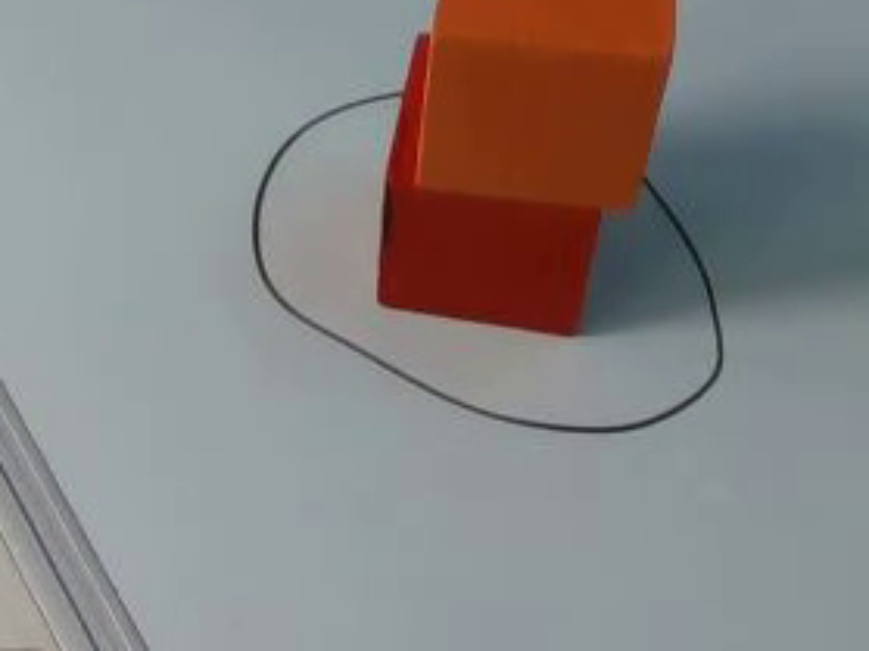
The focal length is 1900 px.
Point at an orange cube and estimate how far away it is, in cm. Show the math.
Position in the image: (555, 17)
Opposite edges: (431, 31), (672, 60)
Size in pixels = √((672 − 431)² + (60 − 31)²) = 243 px
Physical size ≈ 4.9 cm
Depth = focal length × physical size ÷ size in pixels = 1900 × 4.9 ÷ 243 = 38.3 cm
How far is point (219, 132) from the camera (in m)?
0.522
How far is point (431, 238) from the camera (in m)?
0.452
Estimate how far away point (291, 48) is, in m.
0.543
